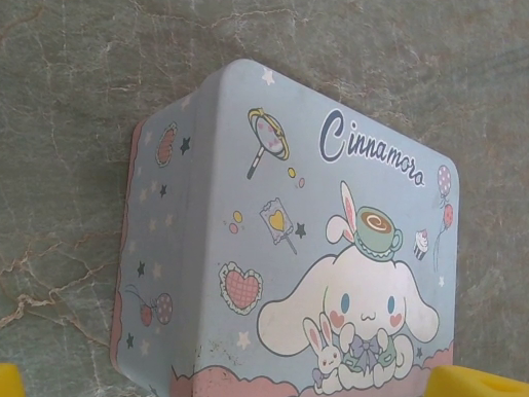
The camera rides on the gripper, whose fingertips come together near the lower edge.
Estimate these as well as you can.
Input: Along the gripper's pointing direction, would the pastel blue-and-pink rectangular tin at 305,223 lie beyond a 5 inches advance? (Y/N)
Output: N
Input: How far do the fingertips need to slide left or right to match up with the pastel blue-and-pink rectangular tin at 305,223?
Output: Right by 3.1 centimeters
